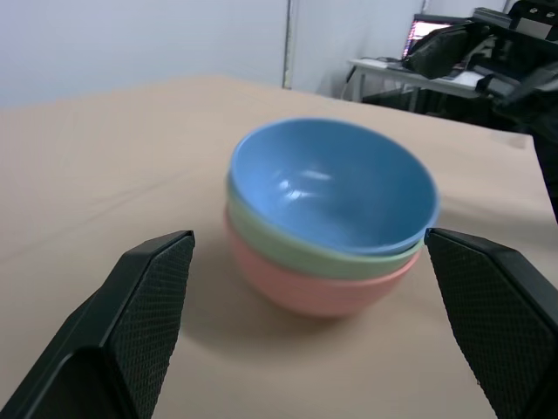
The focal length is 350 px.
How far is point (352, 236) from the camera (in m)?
0.263
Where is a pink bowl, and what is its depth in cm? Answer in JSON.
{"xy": [309, 296], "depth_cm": 19.9}
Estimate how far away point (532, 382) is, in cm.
6.0
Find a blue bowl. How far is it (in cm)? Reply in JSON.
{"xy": [334, 183], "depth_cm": 28.1}
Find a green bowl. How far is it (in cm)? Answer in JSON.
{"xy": [293, 253], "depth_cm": 18.3}
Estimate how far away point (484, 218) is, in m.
0.385
